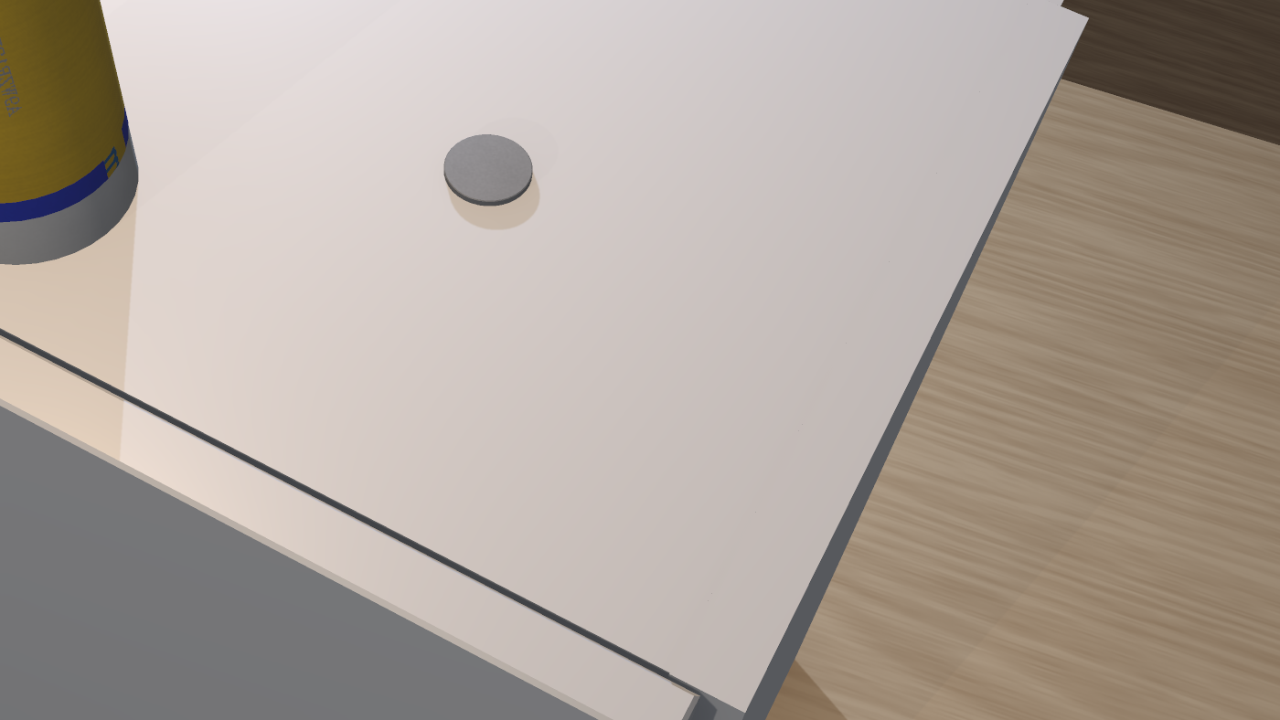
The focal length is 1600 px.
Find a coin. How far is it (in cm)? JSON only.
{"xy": [487, 170], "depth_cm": 37.8}
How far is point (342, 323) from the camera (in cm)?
35.2
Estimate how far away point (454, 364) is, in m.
0.349
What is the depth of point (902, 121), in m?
0.404
